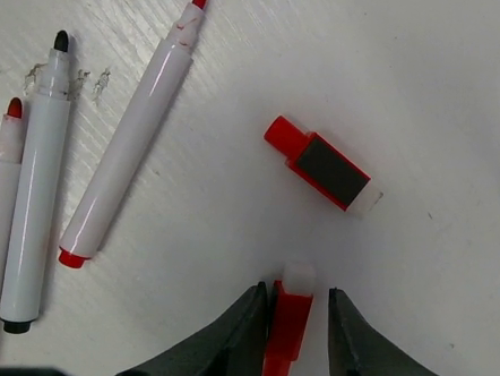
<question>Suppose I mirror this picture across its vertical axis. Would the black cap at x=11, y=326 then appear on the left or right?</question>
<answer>right</answer>
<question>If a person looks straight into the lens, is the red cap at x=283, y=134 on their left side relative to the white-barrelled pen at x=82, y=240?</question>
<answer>yes</answer>
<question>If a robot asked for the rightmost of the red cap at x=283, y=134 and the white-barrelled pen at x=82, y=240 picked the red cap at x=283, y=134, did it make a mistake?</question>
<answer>no</answer>
